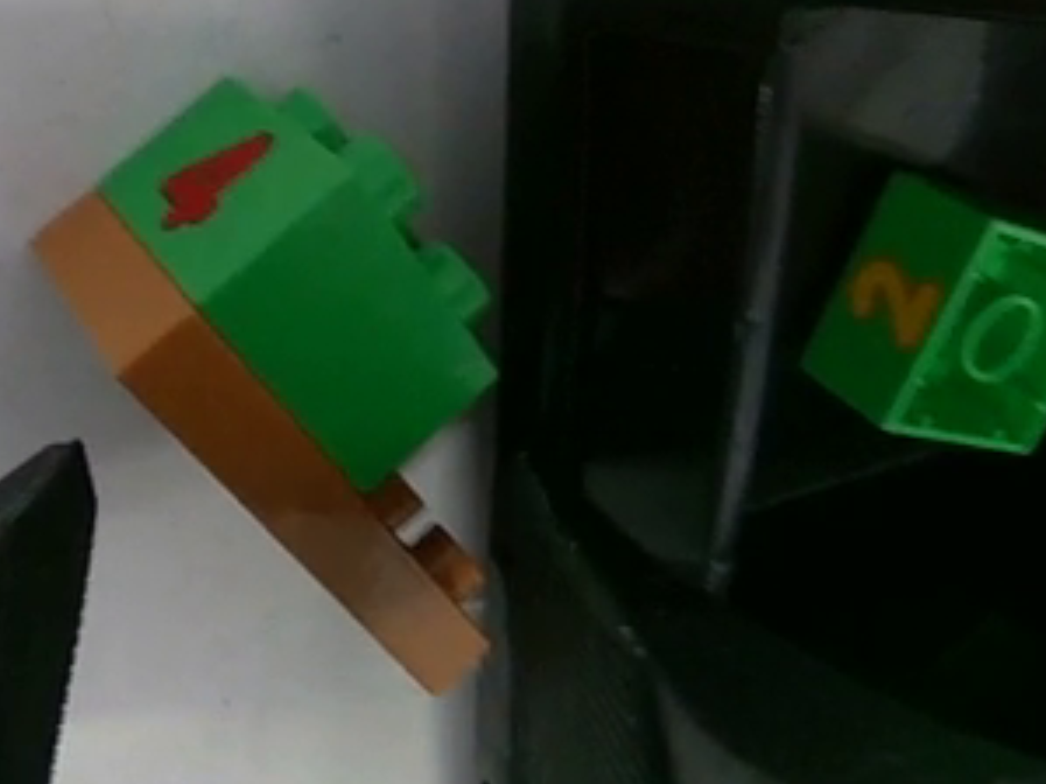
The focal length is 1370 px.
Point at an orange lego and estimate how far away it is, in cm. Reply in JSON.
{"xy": [166, 351], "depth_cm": 12.4}
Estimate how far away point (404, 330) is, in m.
0.134
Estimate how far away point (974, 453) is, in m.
0.229
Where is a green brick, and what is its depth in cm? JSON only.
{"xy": [344, 313], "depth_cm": 13.0}
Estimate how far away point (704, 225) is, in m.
0.132
